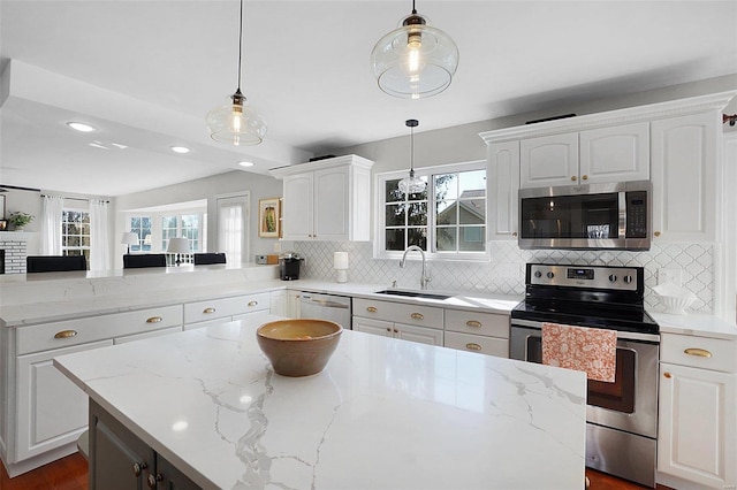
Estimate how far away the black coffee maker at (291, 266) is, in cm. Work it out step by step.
Edges: (291, 252), (291, 280)
Physical size ~ 32.1 cm
Apparent size = 280 - 252 = 28 px
Focal length ~ 360 px
Depth = focal length * physical size / apparent size = 360 * 32.1 / 28 = 412.7 cm
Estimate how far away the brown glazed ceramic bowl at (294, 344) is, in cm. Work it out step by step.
Edges: (256, 335), (341, 335)
Physical size ~ 26.2 cm
Apparent size = 341 - 256 = 85 px
Depth = focal length * physical size / apparent size = 360 * 26.2 / 85 = 111.0 cm
